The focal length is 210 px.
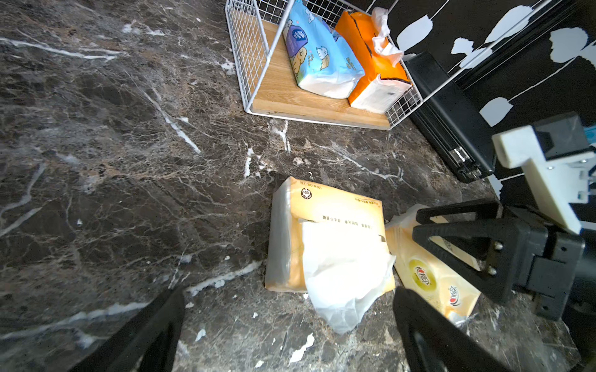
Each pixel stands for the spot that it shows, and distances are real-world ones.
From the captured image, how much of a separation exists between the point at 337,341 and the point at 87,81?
1.138 feet

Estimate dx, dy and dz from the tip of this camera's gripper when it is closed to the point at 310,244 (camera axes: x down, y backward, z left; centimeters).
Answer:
(-0.1, -7.8, -1.5)

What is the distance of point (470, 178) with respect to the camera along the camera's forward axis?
1.520ft

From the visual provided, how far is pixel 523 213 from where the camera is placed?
178 mm

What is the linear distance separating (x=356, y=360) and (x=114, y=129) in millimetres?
320

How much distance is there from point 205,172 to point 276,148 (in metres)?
0.10

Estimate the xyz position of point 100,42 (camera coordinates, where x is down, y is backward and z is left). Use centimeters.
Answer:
(-14.0, -22.5, 20.7)

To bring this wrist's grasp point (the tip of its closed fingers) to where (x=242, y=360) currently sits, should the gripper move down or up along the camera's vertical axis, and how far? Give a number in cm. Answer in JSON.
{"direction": "down", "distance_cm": 8.8}

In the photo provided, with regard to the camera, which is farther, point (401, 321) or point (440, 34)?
point (440, 34)

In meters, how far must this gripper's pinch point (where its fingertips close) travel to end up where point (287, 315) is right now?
0.13

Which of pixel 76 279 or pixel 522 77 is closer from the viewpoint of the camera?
pixel 76 279

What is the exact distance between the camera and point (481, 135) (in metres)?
0.49

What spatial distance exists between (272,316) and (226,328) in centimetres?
4.1

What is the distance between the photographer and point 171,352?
3.20 inches

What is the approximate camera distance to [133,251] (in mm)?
167

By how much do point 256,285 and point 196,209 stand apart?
8.9cm

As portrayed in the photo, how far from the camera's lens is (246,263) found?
203 mm

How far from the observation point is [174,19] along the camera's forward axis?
286 millimetres

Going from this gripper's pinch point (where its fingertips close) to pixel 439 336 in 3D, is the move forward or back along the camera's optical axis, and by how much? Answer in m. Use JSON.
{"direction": "back", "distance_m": 0.026}

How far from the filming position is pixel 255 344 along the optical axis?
0.18 m

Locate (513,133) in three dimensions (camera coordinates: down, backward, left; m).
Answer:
(-0.038, -0.181, -0.192)

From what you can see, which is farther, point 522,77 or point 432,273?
point 522,77

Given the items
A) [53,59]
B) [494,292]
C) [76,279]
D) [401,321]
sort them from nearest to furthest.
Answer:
[401,321] < [76,279] < [494,292] < [53,59]

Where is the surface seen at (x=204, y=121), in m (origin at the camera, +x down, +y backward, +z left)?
(-0.065, -0.244, 0.103)

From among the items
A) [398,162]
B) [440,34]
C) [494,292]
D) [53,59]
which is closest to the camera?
[494,292]

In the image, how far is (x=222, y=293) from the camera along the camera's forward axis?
18.4 cm

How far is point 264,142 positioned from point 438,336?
239 millimetres
